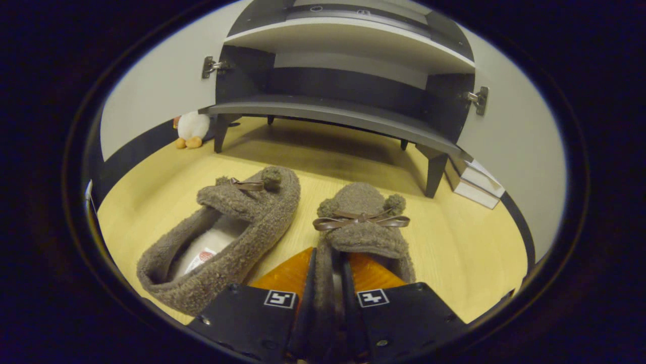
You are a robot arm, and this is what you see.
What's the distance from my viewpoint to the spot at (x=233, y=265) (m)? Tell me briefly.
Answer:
The spot at (x=233, y=265) sits 0.094 m from the camera.
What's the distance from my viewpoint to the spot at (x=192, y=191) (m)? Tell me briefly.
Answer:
The spot at (x=192, y=191) sits 0.199 m from the camera.
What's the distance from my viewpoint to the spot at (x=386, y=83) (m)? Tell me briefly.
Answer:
The spot at (x=386, y=83) sits 0.349 m from the camera.
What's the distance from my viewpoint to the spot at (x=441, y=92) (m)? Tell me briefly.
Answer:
The spot at (x=441, y=92) sits 0.231 m from the camera.
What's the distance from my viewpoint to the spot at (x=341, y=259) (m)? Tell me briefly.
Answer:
The spot at (x=341, y=259) sits 0.116 m from the camera.
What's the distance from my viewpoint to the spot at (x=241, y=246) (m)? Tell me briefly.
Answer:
The spot at (x=241, y=246) sits 0.105 m from the camera.
